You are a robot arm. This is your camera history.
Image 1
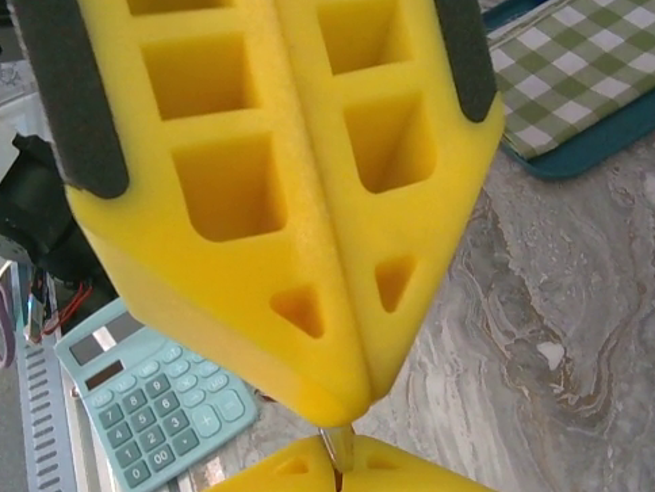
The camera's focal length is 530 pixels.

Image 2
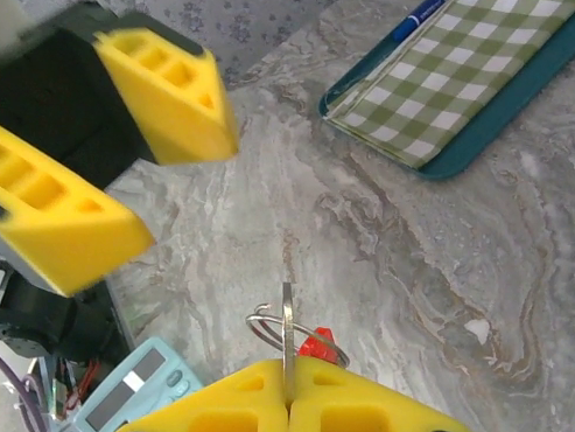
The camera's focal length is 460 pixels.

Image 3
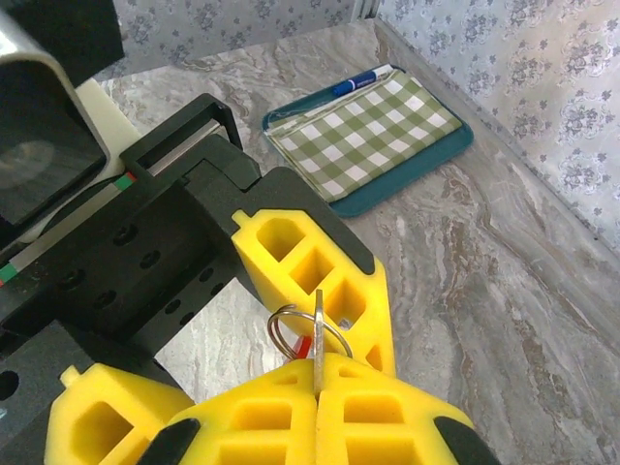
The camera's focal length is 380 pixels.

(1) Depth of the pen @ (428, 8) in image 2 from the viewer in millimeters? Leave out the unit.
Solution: 613
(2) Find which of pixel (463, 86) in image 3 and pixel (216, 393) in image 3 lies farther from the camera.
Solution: pixel (463, 86) in image 3
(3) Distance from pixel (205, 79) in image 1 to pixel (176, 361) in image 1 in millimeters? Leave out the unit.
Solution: 397
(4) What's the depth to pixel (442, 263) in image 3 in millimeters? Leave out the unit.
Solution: 514
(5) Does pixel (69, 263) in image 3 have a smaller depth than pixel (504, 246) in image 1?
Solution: Yep.
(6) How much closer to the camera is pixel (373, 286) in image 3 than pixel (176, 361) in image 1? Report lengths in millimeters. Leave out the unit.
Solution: 325
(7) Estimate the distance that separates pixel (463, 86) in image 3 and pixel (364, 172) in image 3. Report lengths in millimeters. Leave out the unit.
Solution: 310
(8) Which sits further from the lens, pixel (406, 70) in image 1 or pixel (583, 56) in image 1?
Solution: pixel (583, 56) in image 1
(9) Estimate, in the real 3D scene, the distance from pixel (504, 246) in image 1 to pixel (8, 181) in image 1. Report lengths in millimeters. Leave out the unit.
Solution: 395
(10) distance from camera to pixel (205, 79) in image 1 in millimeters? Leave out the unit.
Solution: 61
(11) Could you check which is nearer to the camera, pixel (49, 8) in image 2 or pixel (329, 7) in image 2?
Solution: pixel (49, 8) in image 2
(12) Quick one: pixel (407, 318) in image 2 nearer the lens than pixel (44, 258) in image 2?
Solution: Nope.
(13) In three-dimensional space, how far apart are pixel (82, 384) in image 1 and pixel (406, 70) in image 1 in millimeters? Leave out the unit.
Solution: 442
